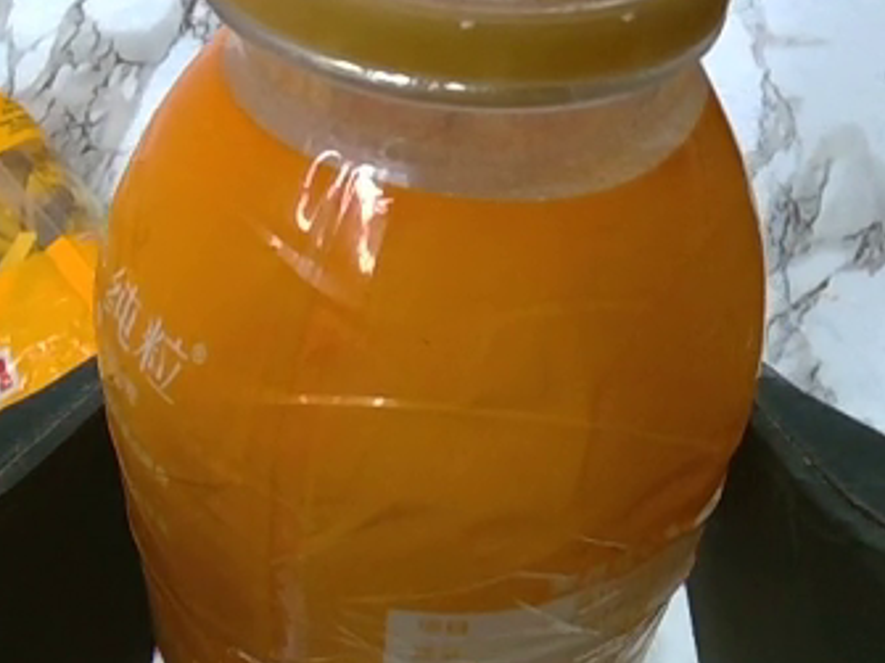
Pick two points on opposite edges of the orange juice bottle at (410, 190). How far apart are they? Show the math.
True size ≈ 5.5 cm
Opposite edges: (122, 177), (755, 206)
Size in pixels = √((755 - 122)² + (206 - 177)²) = 634 px
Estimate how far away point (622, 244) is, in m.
0.08
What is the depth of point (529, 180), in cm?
7.4
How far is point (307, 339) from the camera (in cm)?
7.4
